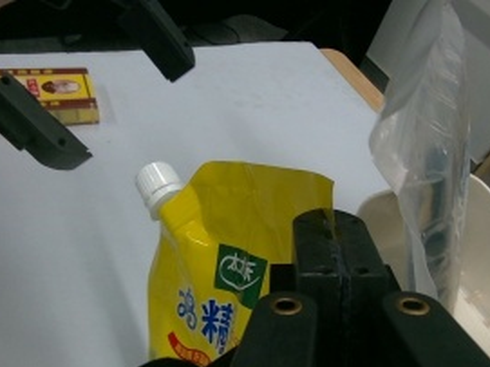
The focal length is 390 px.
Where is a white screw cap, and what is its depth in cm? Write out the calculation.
Location: (160, 185)
Endpoints: (141, 197), (179, 179)
Apparent size = √((179 − 141)² + (197 − 179)²) = 42 px
Actual size ≈ 1.9 cm
Distance = focal length × actual size / apparent size = 390 × 1.9 / 42 = 17.6 cm
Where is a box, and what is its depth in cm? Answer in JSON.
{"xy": [60, 87], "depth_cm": 37.3}
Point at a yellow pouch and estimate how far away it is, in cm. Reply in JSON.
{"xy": [228, 216], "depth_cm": 15.6}
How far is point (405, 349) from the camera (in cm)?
6.1
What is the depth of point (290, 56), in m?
0.56
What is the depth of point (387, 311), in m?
0.07
